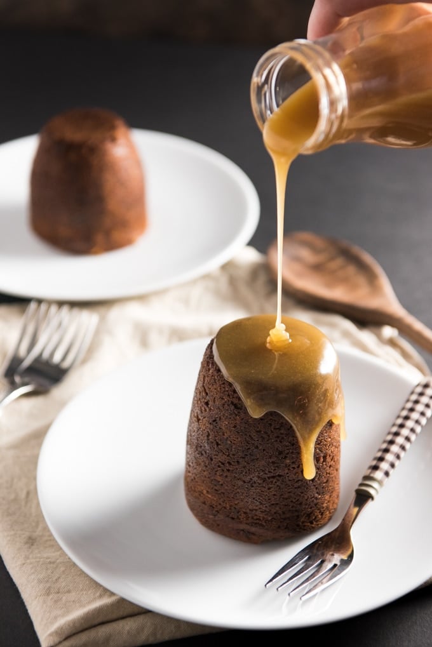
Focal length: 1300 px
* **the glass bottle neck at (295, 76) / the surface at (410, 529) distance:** 18 centimeters
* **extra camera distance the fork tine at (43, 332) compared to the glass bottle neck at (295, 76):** 14 centimeters
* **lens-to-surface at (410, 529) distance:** 49 centimeters
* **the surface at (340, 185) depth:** 80 centimeters
